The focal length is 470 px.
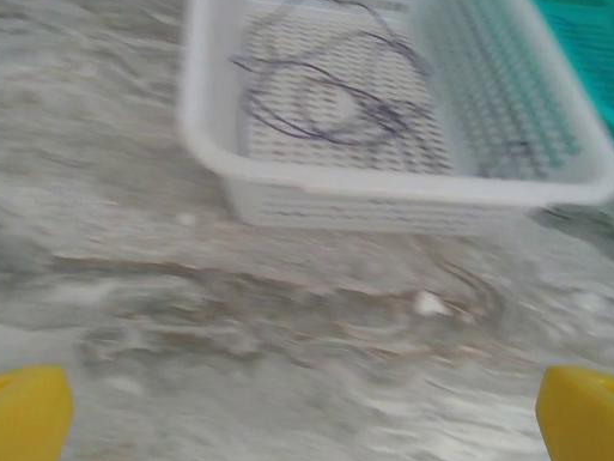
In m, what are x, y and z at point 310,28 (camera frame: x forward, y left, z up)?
(0.468, -0.004, 0.205)

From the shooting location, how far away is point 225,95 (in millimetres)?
329

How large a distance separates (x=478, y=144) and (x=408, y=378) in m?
0.20

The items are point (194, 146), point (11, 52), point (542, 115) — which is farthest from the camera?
point (11, 52)

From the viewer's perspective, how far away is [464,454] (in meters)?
0.28

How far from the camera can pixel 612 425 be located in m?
0.07

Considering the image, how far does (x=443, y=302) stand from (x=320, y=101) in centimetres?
20.0

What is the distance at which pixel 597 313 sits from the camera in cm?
35.3

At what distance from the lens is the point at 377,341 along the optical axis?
306 mm

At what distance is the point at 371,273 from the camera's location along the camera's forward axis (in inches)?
13.11

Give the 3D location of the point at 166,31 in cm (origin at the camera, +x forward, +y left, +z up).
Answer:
(43.3, 13.2, 18.8)

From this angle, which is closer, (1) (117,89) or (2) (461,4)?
(1) (117,89)

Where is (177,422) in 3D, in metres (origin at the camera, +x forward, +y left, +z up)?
(0.256, 0.070, -0.104)

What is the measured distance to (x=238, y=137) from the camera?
14.27 inches

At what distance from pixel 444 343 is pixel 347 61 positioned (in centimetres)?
27.8

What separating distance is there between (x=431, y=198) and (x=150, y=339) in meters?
0.18

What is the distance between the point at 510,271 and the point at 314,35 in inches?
11.37

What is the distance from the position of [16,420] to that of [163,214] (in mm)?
255

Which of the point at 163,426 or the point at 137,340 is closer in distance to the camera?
the point at 163,426

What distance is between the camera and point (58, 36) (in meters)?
0.40

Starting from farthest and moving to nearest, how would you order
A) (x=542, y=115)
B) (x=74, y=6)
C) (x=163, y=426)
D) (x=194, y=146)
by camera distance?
(x=74, y=6)
(x=542, y=115)
(x=163, y=426)
(x=194, y=146)

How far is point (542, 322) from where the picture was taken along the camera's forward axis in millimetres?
339

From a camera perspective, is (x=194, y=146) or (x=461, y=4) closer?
(x=194, y=146)
